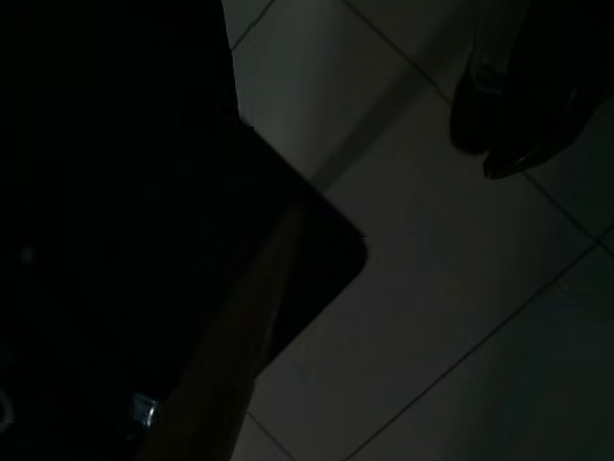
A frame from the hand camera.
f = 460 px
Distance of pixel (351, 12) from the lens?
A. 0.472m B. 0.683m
B
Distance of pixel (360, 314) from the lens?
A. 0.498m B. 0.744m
B
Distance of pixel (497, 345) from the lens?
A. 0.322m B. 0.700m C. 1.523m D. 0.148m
B
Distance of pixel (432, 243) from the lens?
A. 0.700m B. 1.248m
A
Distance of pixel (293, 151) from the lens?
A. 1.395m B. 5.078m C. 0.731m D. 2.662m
C
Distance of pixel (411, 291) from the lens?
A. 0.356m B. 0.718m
B
